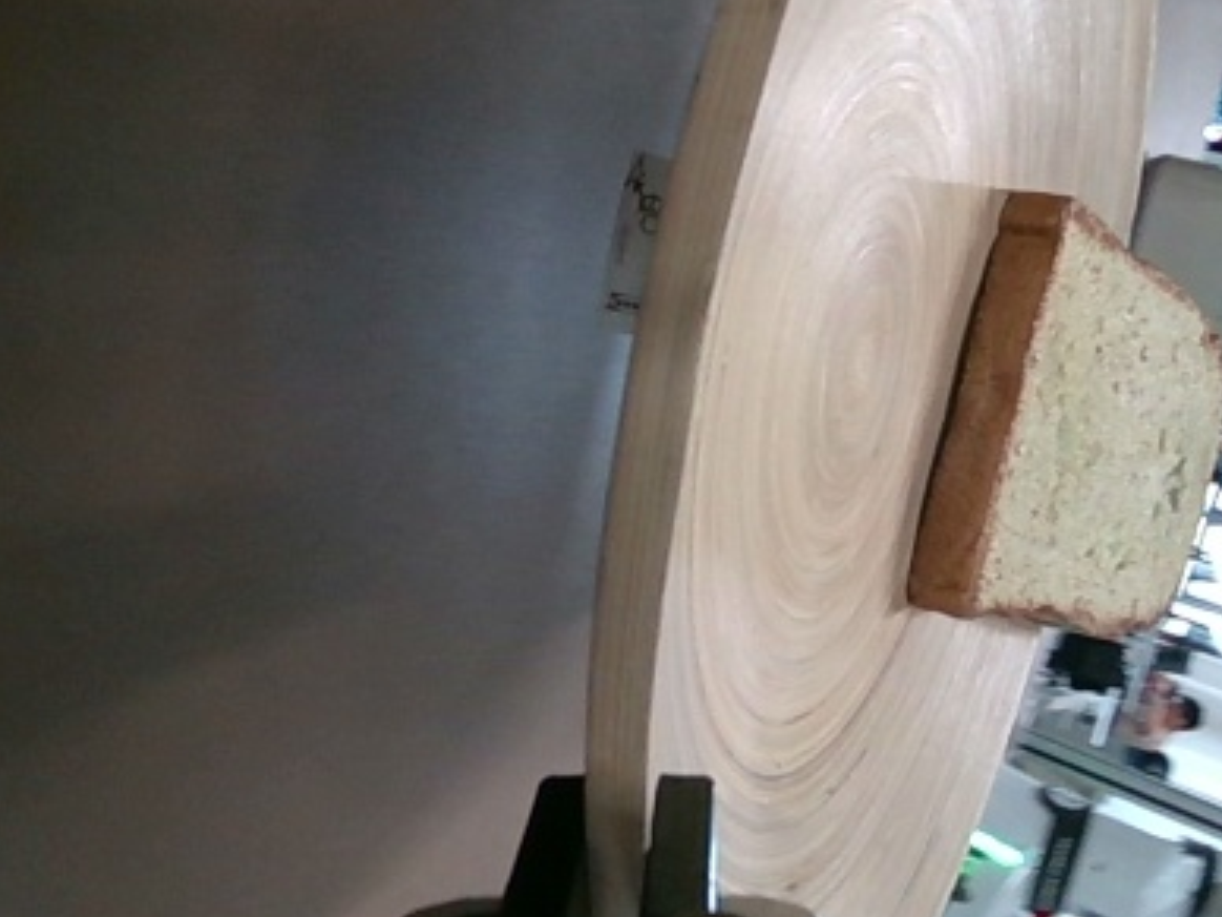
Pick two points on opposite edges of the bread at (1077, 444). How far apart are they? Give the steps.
Actual span ≈ 9.8 cm
Opposite edges: (1033, 622), (1126, 249)
Apparent span = √((1126 − 1033)² + (622 − 249)²) = 384 px
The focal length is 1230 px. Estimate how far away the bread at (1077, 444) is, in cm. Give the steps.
Distance from the camera = focal length × actual span ÷ apparent span = 1230 × 9.8 ÷ 384 = 31.4 cm
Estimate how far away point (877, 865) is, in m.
0.29
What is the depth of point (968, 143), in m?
0.27
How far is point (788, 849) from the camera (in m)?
0.25
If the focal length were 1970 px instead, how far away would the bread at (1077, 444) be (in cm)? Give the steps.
Distance from the camera = focal length × actual span ÷ apparent span = 1970 × 9.8 ÷ 384 = 50.3 cm
